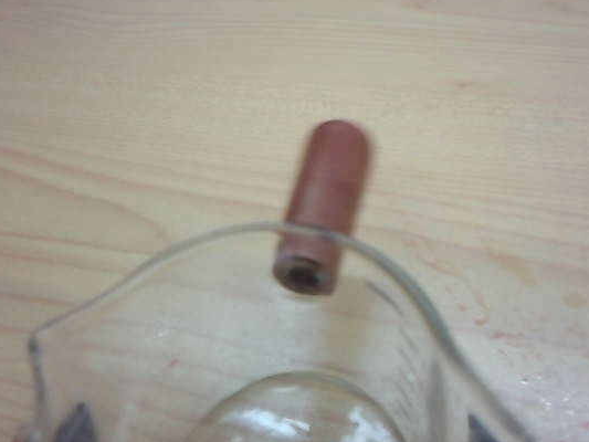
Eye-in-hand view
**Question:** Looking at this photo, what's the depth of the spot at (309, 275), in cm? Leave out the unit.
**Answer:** 14.6

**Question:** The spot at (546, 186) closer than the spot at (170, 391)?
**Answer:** no

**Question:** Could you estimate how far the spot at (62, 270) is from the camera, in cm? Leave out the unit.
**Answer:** 16.5

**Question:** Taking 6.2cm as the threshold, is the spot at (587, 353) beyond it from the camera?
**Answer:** yes

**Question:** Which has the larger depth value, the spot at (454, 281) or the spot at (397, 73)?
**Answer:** spot at (397, 73)

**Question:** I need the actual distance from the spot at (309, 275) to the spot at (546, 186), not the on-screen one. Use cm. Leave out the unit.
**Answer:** 8.6

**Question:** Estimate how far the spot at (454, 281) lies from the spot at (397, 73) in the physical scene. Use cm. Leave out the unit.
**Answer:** 11.6

